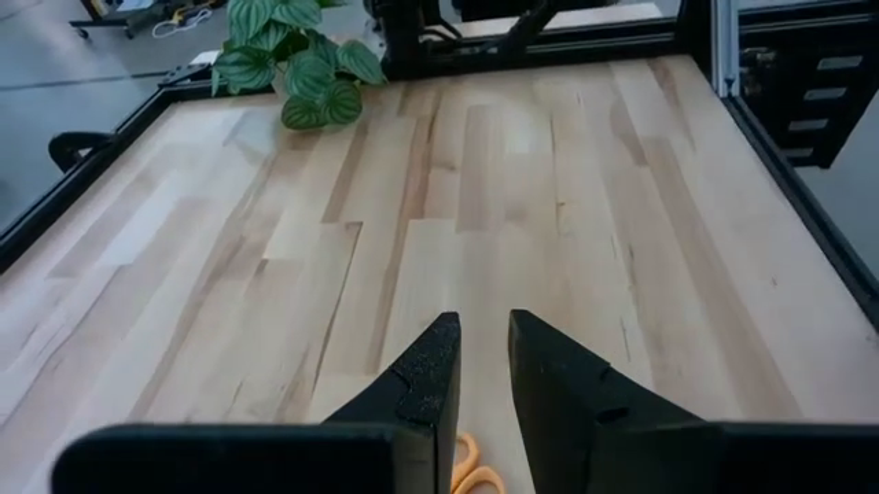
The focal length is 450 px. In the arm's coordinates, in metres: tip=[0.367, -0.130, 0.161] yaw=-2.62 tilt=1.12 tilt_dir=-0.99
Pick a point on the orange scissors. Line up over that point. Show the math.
Orange scissors: at (469, 474)
Going straight down, the gripper lands: below the picture
Gap right in the picture ~ -0.016 m
Gap up in the picture ~ 0.020 m
Picture right, in the arm's axes = (cos(yaw), sin(yaw)) = (cos(-2.62), sin(-2.62)) = (-0.867, -0.498)
Picture up, in the arm's axes = (-sin(yaw), cos(yaw)) = (0.498, -0.867)
Move = gap right * picture right + gap up * picture up = -0.016 * (-0.867, -0.498) + 0.020 * (0.498, -0.867) = (0.024, -0.009) m
Target = tip + move = (0.367, -0.130) + (0.024, -0.009) = (0.391, -0.139) m
Distance to move = sqrt(0.024**2 + (-0.009)**2) = 0.026 m
Lined up before the move (within 0.02 m)? 0.026 >= 0.02, so no
